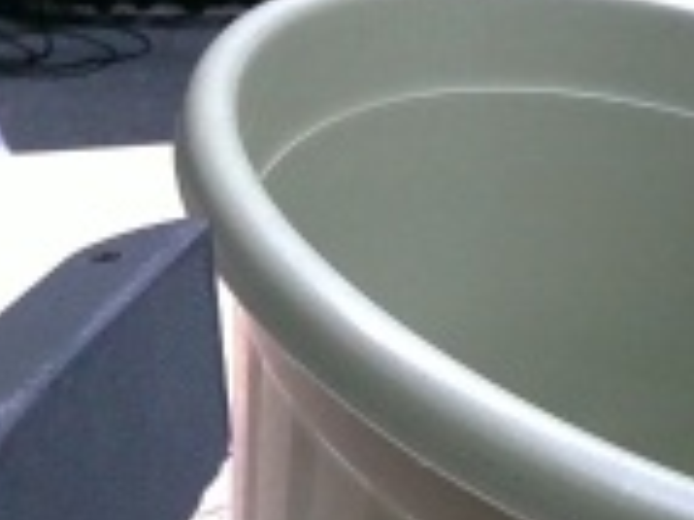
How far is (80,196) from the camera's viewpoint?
534 mm

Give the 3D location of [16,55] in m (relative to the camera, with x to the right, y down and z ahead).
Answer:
(-0.638, -0.411, 2.251)

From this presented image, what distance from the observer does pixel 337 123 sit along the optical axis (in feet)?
0.782

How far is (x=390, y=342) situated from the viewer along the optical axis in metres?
0.132

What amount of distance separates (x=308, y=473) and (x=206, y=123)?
5.9 centimetres

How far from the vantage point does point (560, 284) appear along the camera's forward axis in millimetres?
273

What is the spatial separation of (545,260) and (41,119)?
1.899 metres

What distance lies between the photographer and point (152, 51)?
7.806 feet

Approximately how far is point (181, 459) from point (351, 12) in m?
0.164

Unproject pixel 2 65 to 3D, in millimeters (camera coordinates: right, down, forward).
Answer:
(-650, -382, 2200)

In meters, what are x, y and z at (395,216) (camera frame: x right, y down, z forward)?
(0.013, -0.011, 0.254)

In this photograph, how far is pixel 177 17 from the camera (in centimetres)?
253.1

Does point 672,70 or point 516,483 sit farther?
point 672,70

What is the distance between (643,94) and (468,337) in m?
0.079

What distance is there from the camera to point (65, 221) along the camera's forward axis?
1.695 ft

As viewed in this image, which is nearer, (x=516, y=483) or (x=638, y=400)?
(x=516, y=483)

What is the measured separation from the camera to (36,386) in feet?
0.223

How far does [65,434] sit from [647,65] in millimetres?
227

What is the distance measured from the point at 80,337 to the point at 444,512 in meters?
0.072

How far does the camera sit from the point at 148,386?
0.270 feet
